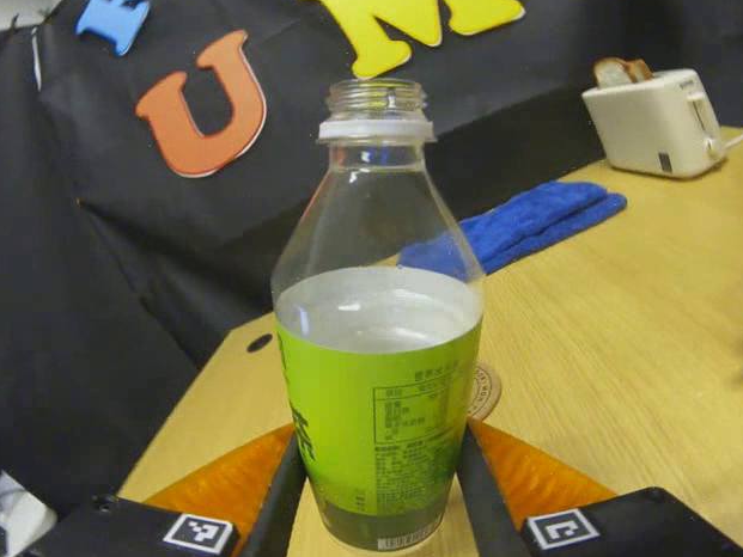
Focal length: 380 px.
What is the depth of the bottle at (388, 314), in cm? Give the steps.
True size ~ 5.5 cm
Edge pixels: (275, 314), (481, 314)
Apparent size = 481 - 275 = 206 px
Distance = focal length * true size / apparent size = 380 * 5.5 / 206 = 10.1 cm
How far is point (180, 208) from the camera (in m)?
0.707
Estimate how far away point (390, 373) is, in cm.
9.0
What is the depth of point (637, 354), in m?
0.210
